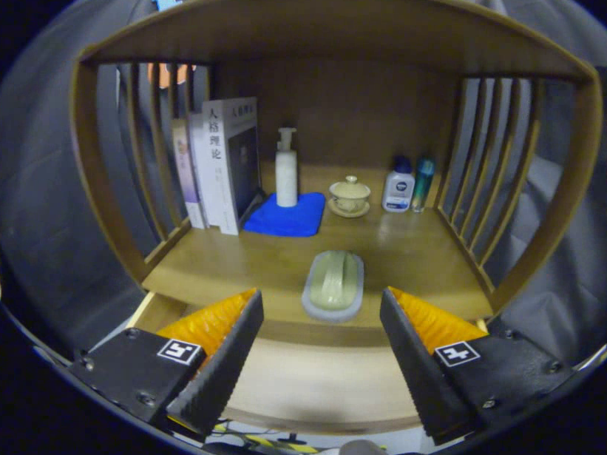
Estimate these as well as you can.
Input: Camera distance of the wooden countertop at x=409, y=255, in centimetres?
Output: 38.4
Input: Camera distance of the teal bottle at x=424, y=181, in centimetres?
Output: 49.6
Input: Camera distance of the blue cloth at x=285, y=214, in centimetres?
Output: 46.8
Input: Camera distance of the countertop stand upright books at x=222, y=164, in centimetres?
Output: 34.8
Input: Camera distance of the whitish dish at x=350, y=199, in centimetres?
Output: 46.5
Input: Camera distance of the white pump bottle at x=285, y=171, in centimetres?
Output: 48.0
